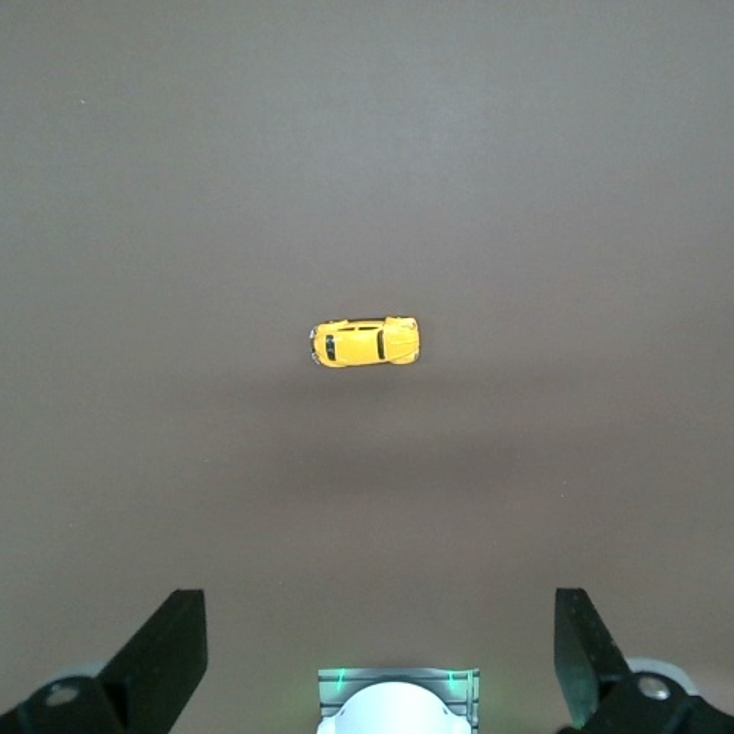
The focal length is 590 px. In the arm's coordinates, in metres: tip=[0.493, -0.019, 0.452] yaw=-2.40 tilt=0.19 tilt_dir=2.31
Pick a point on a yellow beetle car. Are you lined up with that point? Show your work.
Yellow beetle car: at (347, 343)
Spot straight below the gripper: (408, 312)
Offset right in the image ≈ -0.060 m
Offset up in the image ≈ -0.024 m
Image right, in the arm's axes = (cos(yaw), sin(yaw)) = (cos(-2.40), sin(-2.40)) = (-0.737, -0.675)
Image up, in the arm's axes = (-sin(yaw), cos(yaw)) = (0.675, -0.737)
Move = offset right × image right + offset up × image up = -0.060 × (-0.737, -0.675) + (-0.024) × (0.675, -0.737) = (0.028, 0.058) m
Target = tip + move = (0.493, -0.019) + (0.028, 0.058) = (0.521, 0.039) m
Distance to move = √(0.028² + 0.058²) = 0.064 m
Lined up (within 0.02 m)? 0.064 ≥ 0.02, so no
